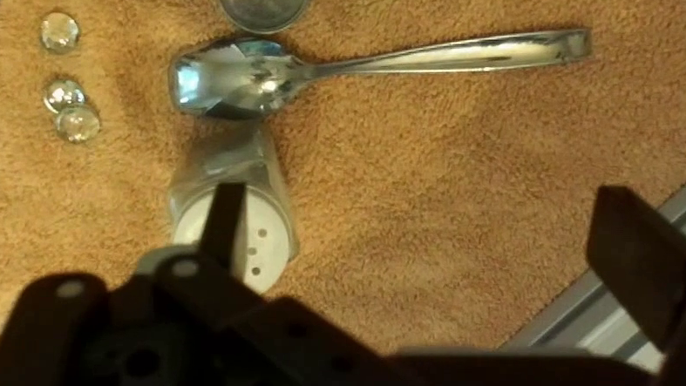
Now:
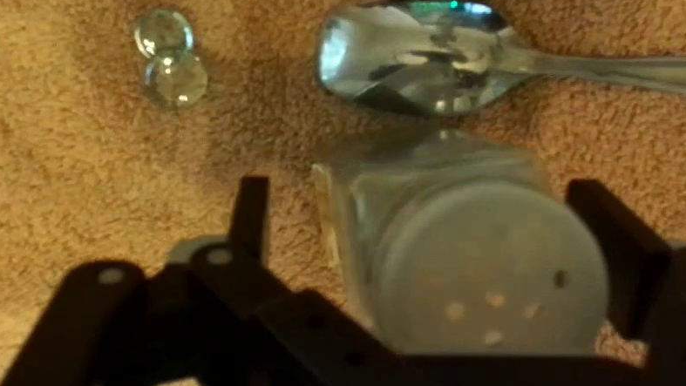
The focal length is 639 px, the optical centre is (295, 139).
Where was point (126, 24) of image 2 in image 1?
[37, 93]
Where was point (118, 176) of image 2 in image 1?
[55, 192]
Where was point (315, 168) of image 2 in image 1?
[182, 165]
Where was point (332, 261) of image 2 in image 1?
hidden
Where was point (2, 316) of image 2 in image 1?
[0, 293]
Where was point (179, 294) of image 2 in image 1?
on the gripper
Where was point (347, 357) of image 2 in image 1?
on the gripper
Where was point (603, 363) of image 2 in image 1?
on the gripper
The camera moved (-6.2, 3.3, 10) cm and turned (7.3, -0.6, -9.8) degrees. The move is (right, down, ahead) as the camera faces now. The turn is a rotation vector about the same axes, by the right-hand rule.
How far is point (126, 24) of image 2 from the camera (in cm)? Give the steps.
Same point in image 1: (37, 93)
Lens distortion: small
Without the rotation = (37, 93) rotated by (-7.3, 0.6, 9.8) degrees = (51, 132)
Parallax in y = 132 - 24 = 108 px
Pixels from centre = 132 - 139 = -7 px
Depth = (focal length · move down - pixels from centre · move ahead) / parallax = (639 · 3.3 - (-7) · 10) / 108 = (2108.7 - (-70)) / 108 = 2178.7 / 108 = 20.2 cm
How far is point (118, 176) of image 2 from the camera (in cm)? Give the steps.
Same point in image 1: (55, 192)
Lens distortion: small
Without the rotation = (55, 192) rotated by (-7.3, 0.6, 9.8) degrees = (47, 233)
Parallax in x = 47 - 118 = -71 px
Pixels from centre = 47 - 295 = -248 px
Depth = (focal length · move right - pixels from centre · move ahead) / parallax = (639 · (-6.2) - (-248) · 10) / (-71) = (-3961.8 - (-2480)) / (-71) = -1481.8 / (-71) = 20.9 cm
